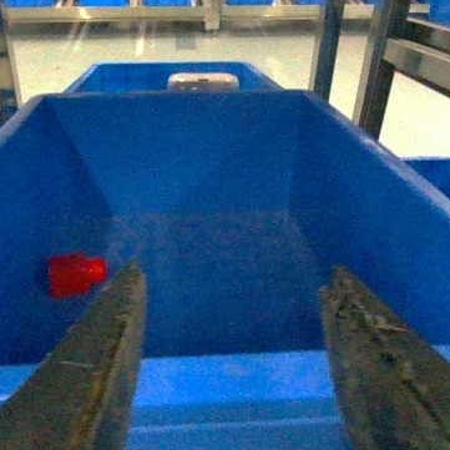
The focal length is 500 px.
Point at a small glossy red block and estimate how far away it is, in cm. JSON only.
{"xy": [76, 276], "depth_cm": 51.4}
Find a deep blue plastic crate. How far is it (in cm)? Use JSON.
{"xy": [192, 384], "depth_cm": 18.5}
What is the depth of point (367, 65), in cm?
100.6
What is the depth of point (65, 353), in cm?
7.2
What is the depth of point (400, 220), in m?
0.37
